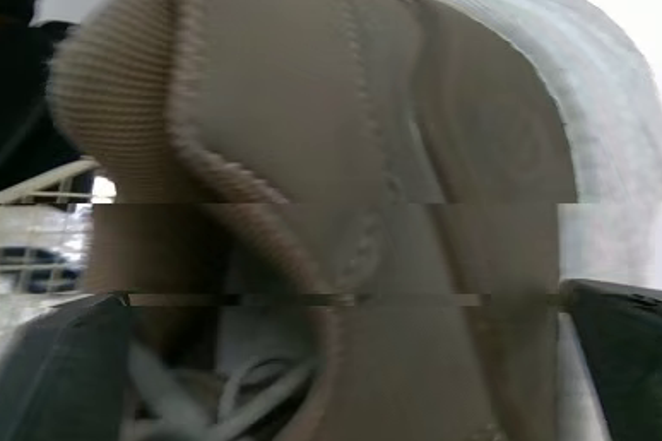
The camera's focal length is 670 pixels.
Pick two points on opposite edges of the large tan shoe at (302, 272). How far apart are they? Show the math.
Actual size ≈ 8.0 cm
Opposite edges: (89, 279), (560, 265)
Size in pixels = √((560 - 89)² + (279 - 265)²) = 471 px
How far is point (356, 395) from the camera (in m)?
0.097
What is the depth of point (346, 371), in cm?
9.7
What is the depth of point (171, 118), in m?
0.084
